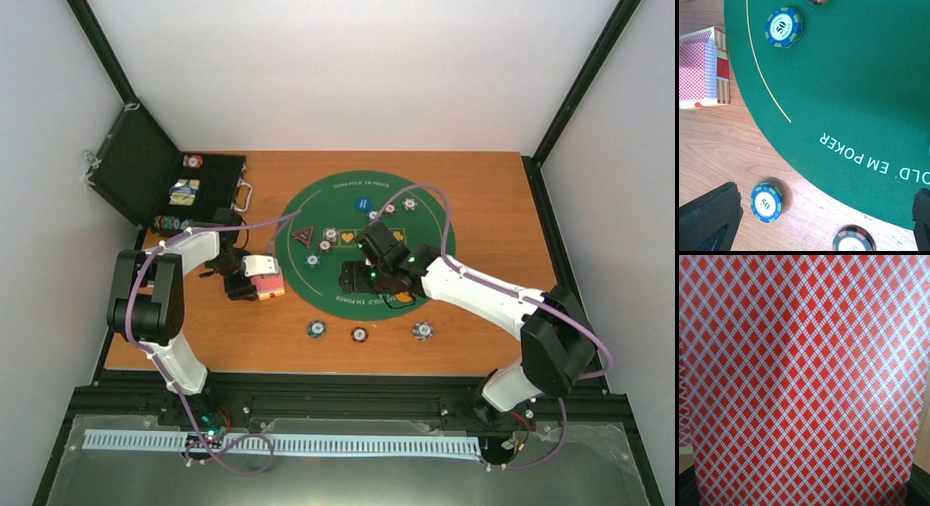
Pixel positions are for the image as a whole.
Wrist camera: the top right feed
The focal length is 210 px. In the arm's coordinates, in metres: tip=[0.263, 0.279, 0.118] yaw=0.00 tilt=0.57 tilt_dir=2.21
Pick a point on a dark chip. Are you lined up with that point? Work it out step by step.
Dark chip: pixel (853, 241)
Going straight down, the gripper lands at: (869, 161)
Gap right in the picture ~ -0.013 m
Gap up in the picture ~ -0.077 m
Picture right, in the arm's axes = (cos(yaw), sin(yaw)) = (cos(0.00), sin(0.00)) = (1.000, 0.000)
Picture up, in the arm's axes = (-sin(yaw), cos(yaw)) = (0.000, 1.000)
Move = gap right * picture right + gap up * picture up = -0.013 * (1.000, 0.000) + (-0.077) * (0.000, 1.000) = (-0.013, -0.077) m
Goal = tip + move = (0.263, 0.279) + (-0.013, -0.077) = (0.250, 0.202) m
Distance to move = sqrt((-0.013)**2 + (-0.077)**2) = 0.078 m
Lined up (within 0.02 m)? 0.078 >= 0.02, so no
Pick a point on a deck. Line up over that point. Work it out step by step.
Deck: pixel (691, 72)
Going straight down, the gripper lands at: (869, 161)
Gap right in the picture ~ -0.194 m
Gap up in the picture ~ 0.093 m
Picture right, in the arm's axes = (cos(yaw), sin(yaw)) = (cos(0.00), sin(0.00)) = (1.000, 0.000)
Picture up, in the arm's axes = (-sin(yaw), cos(yaw)) = (0.000, 1.000)
Move = gap right * picture right + gap up * picture up = -0.194 * (1.000, 0.000) + 0.093 * (0.000, 1.000) = (-0.194, 0.093) m
Goal = tip + move = (0.263, 0.279) + (-0.194, 0.093) = (0.069, 0.372) m
Distance to move = sqrt((-0.194)**2 + 0.093**2) = 0.215 m
Already lined up (within 0.02 m)? 0.215 >= 0.02, so no
